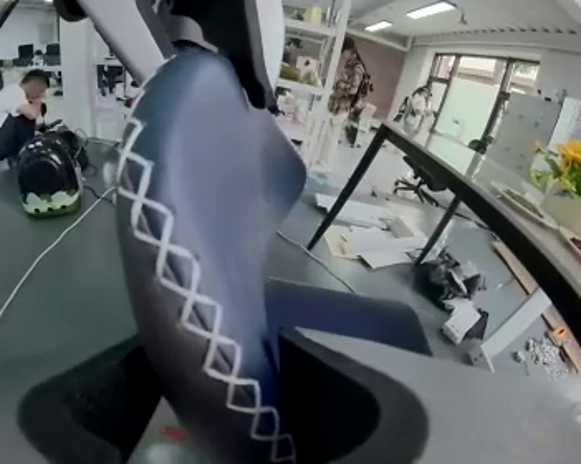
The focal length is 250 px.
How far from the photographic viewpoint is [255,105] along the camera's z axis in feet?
0.430

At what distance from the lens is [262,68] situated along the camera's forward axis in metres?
0.116

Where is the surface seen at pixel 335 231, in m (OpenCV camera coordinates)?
(0.278, -0.004, 1.600)

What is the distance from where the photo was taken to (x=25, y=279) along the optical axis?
64.3 cm

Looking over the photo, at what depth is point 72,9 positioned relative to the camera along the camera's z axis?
0.067m

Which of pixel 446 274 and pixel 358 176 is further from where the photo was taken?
pixel 446 274

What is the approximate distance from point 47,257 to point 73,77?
5.890 ft

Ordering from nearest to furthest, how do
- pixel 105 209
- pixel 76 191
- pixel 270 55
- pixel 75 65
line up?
1. pixel 270 55
2. pixel 76 191
3. pixel 105 209
4. pixel 75 65

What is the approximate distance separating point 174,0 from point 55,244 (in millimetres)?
1241

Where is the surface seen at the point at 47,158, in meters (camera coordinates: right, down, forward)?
(-1.139, -0.338, 0.787)

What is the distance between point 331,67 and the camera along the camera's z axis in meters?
1.604

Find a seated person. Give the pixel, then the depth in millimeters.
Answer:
(15, 113), 814 millimeters

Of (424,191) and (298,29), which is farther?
(424,191)

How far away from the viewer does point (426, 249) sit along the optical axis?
1471 mm

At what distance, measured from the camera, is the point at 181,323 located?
0.064 metres

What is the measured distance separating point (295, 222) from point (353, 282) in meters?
0.511

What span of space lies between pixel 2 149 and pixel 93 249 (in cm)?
113.2

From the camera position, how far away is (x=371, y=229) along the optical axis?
172.8cm
